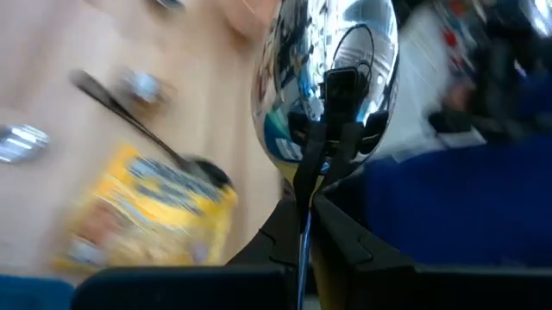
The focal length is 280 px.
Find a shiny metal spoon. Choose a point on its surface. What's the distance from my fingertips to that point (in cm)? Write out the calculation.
Where the fingertips would meet: pixel (304, 206), depth ≈ 11.0 cm
Shiny metal spoon: pixel (23, 141), depth ≈ 23.1 cm
Forward = object depth − fingertip depth = 23.1 − 11.0 = 12.1 cm
Right of the fingertips ≈ -22.3 cm
Down from the fingertips ≈ -3.2 cm
Distance = √(forward² + right² + down²) = √(12.1² + (-22.3)² + (-3.2)²) = 25.6 cm
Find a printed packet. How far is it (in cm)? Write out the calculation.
Location: (150, 220)
Opposite edges: (81, 202), (223, 248)
Size in pixels = √((223 − 81)² + (248 − 202)²) = 149 px
Physical size ≈ 14.0 cm
Depth = focal length × physical size / size in pixels = 280 × 14.0 / 149 = 26.3 cm
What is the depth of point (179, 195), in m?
0.277
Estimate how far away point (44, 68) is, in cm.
27.1
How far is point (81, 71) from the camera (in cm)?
29.3
